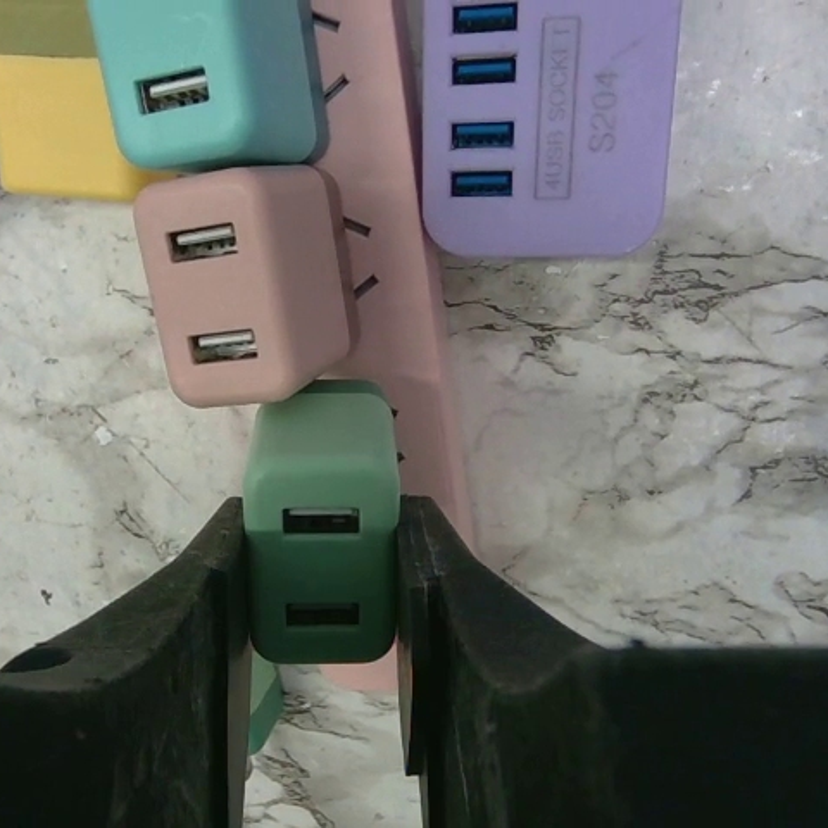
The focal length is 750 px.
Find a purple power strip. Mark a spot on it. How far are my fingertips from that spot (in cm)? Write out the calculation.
Where the fingertips would meet: at (331, 511), depth ≈ 14.9 cm
Purple power strip: at (551, 69), depth ≈ 14.4 cm
Ahead = object depth - fingertip depth = 14.4 - 14.9 = -0.5 cm
Right of the fingertips ≈ 4.3 cm
Down from the fingertips ≈ -8.6 cm
Straight-line distance = sqrt(ahead^2 + right^2 + down^2) = sqrt((-0.5)^2 + 4.3^2 + (-8.6)^2) = 9.6 cm
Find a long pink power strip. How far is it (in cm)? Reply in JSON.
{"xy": [399, 357], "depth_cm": 17.1}
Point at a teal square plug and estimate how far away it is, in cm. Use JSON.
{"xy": [211, 61], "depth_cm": 11.6}
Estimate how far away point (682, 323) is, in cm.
18.1
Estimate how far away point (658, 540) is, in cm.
19.8
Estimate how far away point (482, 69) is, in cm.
14.9
